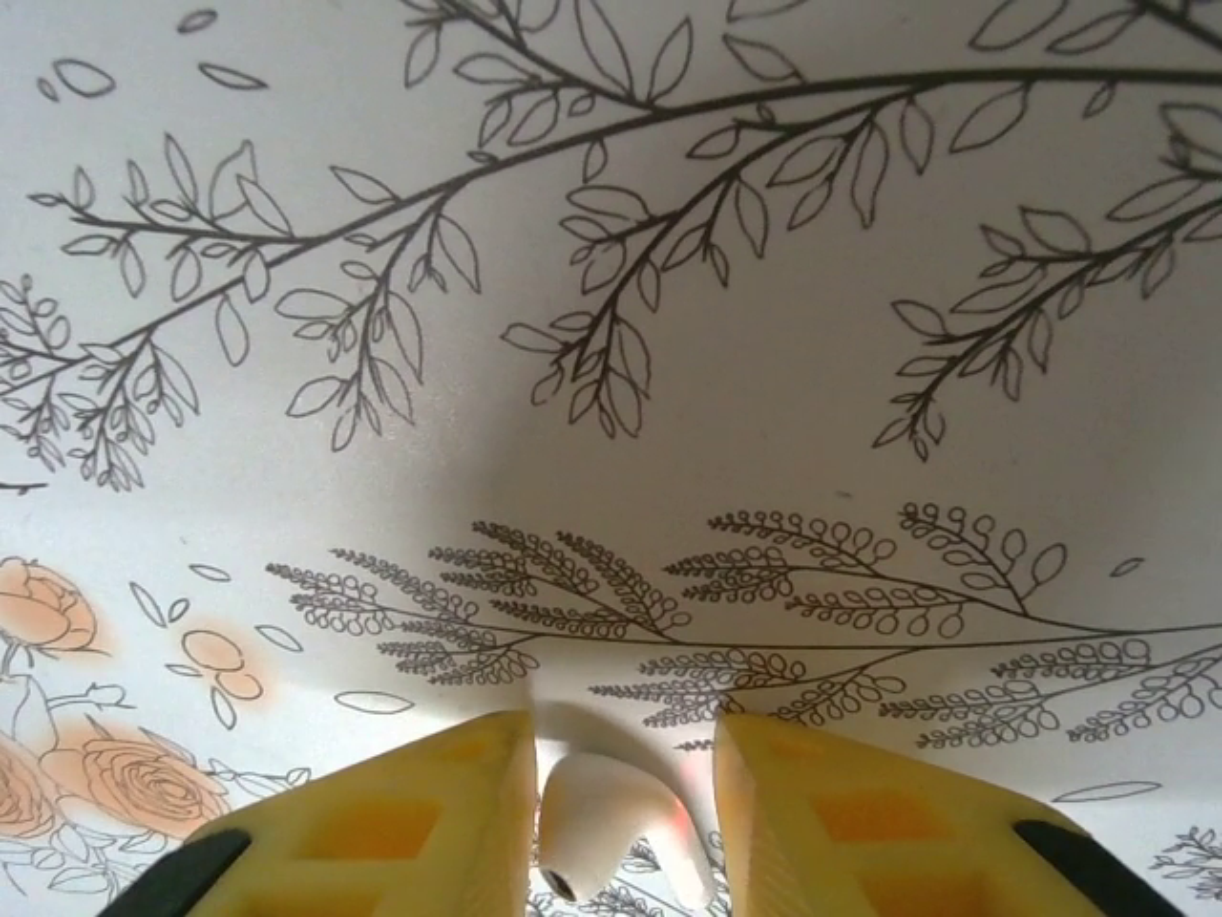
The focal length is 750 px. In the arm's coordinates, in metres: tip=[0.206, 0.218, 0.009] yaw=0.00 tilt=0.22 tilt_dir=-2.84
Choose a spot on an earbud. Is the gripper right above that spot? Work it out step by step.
Earbud: pixel (604, 803)
Where the gripper would land: (626, 742)
Error right in the image ≈ -0.002 m
Error up in the image ≈ -0.005 m
Image right, in the arm's axes = (cos(yaw), sin(yaw)) = (cos(0.00), sin(0.00)) = (1.000, 0.000)
Image up, in the arm's axes = (-sin(yaw), cos(yaw)) = (0.000, 1.000)
Move = error right × image right + error up × image up = -0.002 × (1.000, 0.000) + (-0.005) × (0.000, 1.000) = (-0.002, -0.005) m
New position = tip + move = (0.206, 0.218) + (-0.002, -0.005) = (0.204, 0.213) m
Length of the move = √((-0.002)² + (-0.005)²) = 0.005 m
Lined up (within 0.02 m)? 0.005 < 0.02, so yes
